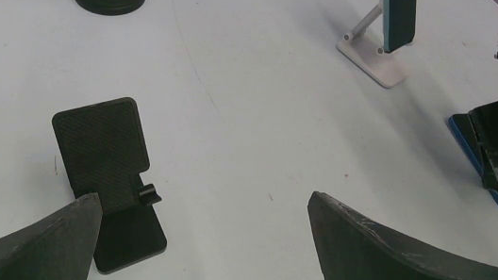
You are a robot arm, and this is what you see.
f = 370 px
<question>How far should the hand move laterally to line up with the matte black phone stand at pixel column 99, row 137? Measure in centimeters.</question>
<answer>For the matte black phone stand at pixel column 99, row 137: 8.8 cm to the left.</answer>
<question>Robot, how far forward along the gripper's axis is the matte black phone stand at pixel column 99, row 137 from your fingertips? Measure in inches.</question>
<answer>The matte black phone stand at pixel column 99, row 137: 4.7 in.</answer>
